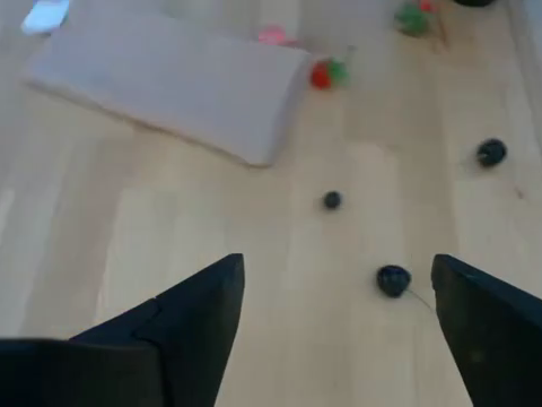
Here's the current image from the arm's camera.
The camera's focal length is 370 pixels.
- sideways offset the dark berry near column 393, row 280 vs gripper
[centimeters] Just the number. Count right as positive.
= +5.5
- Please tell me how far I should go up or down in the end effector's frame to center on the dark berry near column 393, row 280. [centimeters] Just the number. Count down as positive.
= +9.3
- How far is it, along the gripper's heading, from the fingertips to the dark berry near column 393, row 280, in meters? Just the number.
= 0.147
